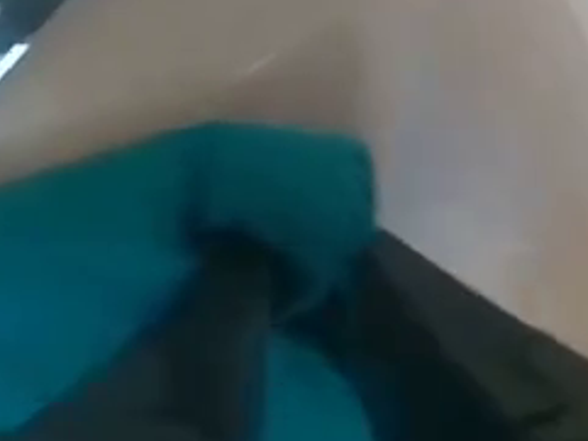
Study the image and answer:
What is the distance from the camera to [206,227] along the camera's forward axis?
0.095 meters

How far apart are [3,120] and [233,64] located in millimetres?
25

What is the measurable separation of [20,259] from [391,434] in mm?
47

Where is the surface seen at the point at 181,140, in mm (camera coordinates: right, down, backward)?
(-13, -9, -88)

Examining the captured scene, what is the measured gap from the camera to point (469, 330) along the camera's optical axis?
0.076 meters

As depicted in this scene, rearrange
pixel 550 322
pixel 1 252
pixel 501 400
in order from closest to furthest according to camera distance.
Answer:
pixel 501 400
pixel 1 252
pixel 550 322

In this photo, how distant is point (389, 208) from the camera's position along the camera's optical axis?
0.097 metres

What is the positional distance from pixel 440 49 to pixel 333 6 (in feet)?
0.044

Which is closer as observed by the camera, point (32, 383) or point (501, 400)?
point (501, 400)

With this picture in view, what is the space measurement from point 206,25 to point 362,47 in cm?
1.7

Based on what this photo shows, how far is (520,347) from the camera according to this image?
0.240ft

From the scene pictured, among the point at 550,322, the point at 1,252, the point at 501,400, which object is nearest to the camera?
the point at 501,400

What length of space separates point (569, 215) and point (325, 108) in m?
0.037

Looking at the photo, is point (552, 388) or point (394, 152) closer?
point (552, 388)

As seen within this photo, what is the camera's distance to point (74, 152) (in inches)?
3.38

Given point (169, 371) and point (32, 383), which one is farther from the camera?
point (32, 383)

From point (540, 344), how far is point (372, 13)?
37mm

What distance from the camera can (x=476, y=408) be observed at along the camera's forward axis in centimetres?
6.7

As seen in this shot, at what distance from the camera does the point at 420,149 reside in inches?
3.66

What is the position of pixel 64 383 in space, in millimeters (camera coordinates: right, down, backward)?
(-29, 20, -100)

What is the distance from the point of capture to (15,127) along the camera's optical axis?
0.270 feet

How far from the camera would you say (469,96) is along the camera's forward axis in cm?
9.0

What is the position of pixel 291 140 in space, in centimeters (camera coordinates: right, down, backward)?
(0.0, -0.9, -9.1)
